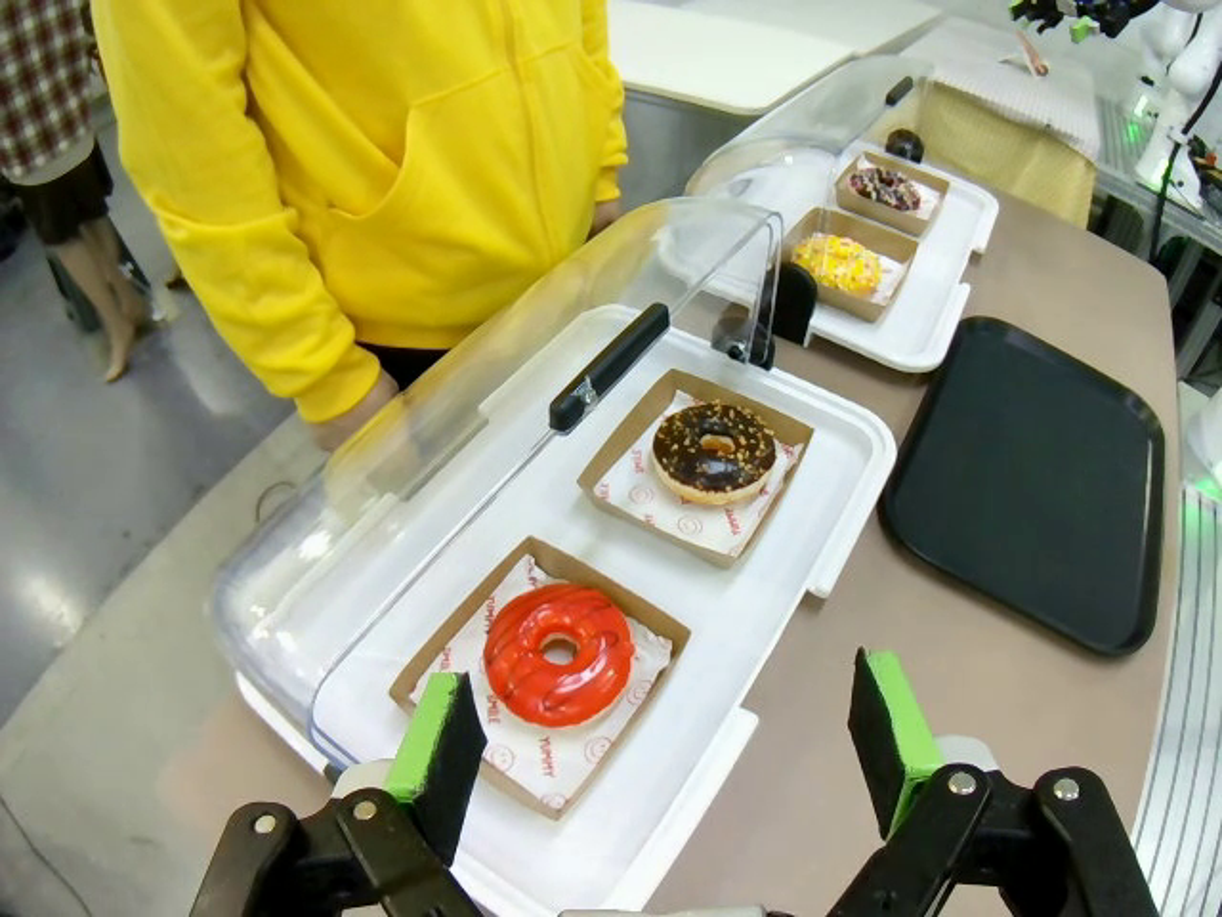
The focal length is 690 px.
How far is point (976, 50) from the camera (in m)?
1.229
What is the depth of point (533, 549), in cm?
45.9
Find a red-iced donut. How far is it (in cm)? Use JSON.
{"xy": [548, 692], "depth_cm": 38.4}
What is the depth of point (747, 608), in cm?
45.5
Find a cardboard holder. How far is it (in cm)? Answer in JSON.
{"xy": [791, 430], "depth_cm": 53.9}
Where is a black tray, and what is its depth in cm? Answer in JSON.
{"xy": [1024, 488], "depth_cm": 52.8}
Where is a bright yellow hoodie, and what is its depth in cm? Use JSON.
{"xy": [367, 170], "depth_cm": 47.1}
